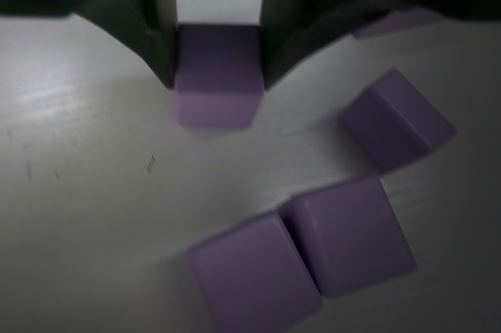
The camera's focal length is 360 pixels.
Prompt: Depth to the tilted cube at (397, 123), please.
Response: 12.0 centimeters

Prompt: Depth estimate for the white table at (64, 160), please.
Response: 14.0 centimeters

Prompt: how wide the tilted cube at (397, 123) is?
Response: 3.0 centimeters

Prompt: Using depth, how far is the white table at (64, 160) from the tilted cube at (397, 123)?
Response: 12.1 centimeters

